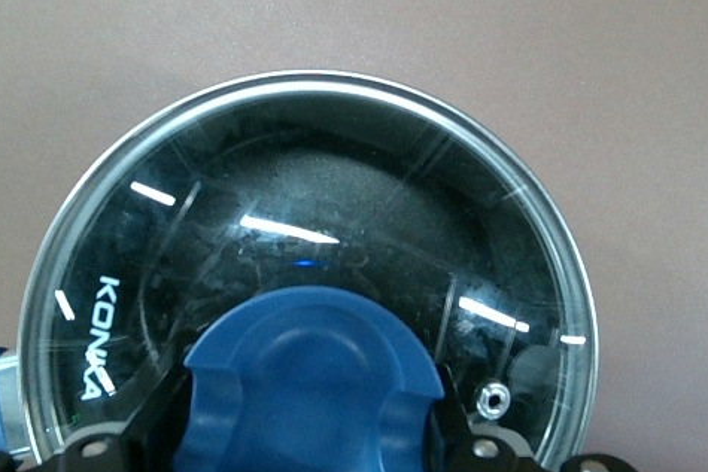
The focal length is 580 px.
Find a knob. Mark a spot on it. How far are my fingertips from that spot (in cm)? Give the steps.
Where the fingertips would meet: pixel (308, 389), depth ~ 16.4 cm
Knob: pixel (312, 396), depth ~ 13.3 cm
Ahead = object depth - fingertip depth = 13.3 - 16.4 = -3.1 cm
Right of the fingertips ~ 0.3 cm
Down from the fingertips ~ -1.0 cm
Straight-line distance = sqrt(ahead**2 + right**2 + down**2) = sqrt((-3.1)**2 + 0.3**2 + (-1.0)**2) = 3.3 cm
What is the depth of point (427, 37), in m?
0.26
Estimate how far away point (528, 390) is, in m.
0.18
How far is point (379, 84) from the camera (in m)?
0.17
